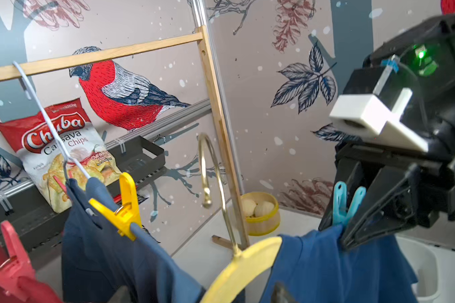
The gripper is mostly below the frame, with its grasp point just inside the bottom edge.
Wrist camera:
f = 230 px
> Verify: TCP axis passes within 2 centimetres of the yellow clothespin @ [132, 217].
no
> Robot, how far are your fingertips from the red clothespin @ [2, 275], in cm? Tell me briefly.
The red clothespin @ [2, 275] lies roughly 13.2 centimetres from the fingertips.
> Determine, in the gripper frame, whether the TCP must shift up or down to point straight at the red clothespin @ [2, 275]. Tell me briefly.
Move down.
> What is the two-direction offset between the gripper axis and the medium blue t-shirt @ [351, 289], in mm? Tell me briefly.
Move 160 millimetres right and 125 millimetres down.
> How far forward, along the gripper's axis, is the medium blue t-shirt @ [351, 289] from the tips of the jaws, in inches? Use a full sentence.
For the fingertips to be even with the medium blue t-shirt @ [351, 289], the arm must advance 3.6 inches.
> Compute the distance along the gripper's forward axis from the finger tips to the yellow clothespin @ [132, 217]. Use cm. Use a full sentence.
Along where the gripper points, the separation between its tips and the yellow clothespin @ [132, 217] is 6.2 centimetres.
